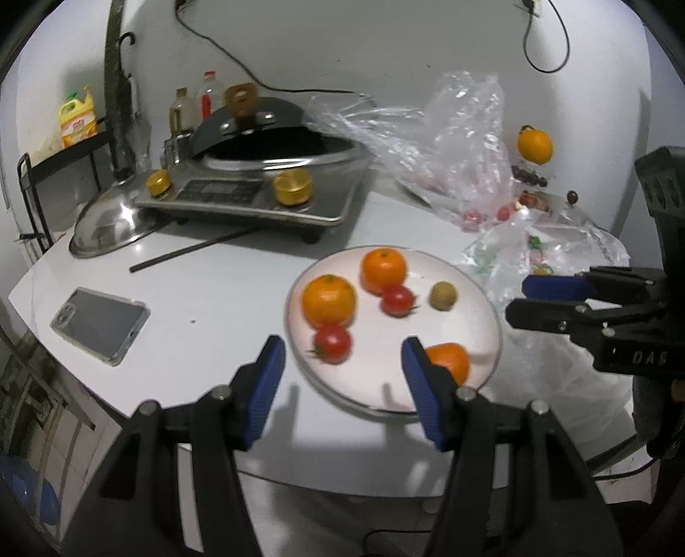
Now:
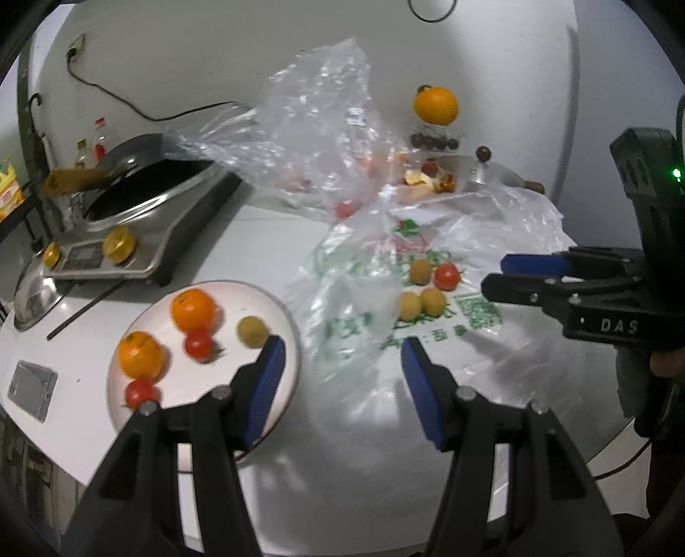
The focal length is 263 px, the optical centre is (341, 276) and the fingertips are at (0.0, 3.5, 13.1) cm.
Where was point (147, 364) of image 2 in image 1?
[343, 309]
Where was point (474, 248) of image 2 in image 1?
[570, 269]
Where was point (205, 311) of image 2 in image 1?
[404, 270]
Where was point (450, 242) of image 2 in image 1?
[555, 261]
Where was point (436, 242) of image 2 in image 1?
[549, 258]
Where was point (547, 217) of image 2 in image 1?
[620, 255]
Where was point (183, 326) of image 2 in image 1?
[377, 279]
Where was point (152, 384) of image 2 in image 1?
[345, 332]
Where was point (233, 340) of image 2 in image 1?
[424, 302]
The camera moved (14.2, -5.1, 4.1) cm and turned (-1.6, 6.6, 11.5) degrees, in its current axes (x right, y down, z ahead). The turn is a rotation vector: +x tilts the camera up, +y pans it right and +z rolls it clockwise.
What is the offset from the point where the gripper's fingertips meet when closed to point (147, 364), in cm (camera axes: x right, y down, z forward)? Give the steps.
Match in image 1: (343, 309)
Lens distortion: too large to triangulate
Depth by eye ≈ 15.9 cm
Right of the camera ≈ -15.5 cm
Down from the camera ≈ 7.0 cm
Offset = (right, down, depth) - fingertips = (-15.5, 7.0, 15.9) - (0.0, 3.5, 13.1) = (-15.5, 3.5, 2.8) cm
Between the fingers? no
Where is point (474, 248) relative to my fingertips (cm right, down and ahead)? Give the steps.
Match in image 1: (570, 269)
Lens distortion: too large to triangulate
Depth by eye ≈ 27.2 cm
Right of the camera ≈ 15.3 cm
Down from the camera ≈ -3.2 cm
Offset = (right, down, depth) - fingertips = (15.3, -3.2, 27.2) - (0.0, 3.5, 13.1) = (15.3, -6.7, 14.1) cm
Between the fingers? no
